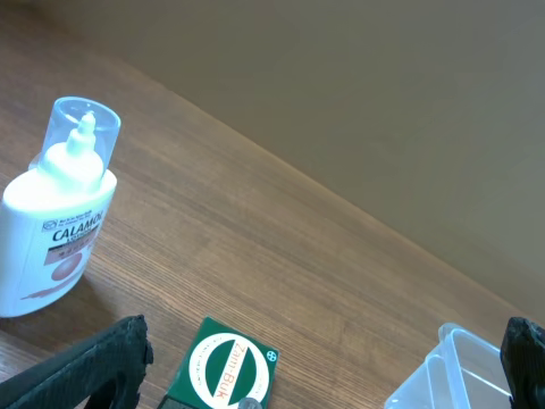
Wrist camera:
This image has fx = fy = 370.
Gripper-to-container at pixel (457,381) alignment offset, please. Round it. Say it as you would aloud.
Right: nine centimetres / down: fourteen centimetres.
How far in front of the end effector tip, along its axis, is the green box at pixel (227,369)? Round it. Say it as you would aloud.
Ten centimetres.
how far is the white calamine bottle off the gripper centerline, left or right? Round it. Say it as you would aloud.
Left: fourteen centimetres.
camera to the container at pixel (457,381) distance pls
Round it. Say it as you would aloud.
Twenty-four centimetres.
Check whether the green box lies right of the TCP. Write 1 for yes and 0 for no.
0
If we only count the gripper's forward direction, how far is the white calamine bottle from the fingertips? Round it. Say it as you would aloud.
Ten centimetres.
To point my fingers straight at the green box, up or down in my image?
Down.
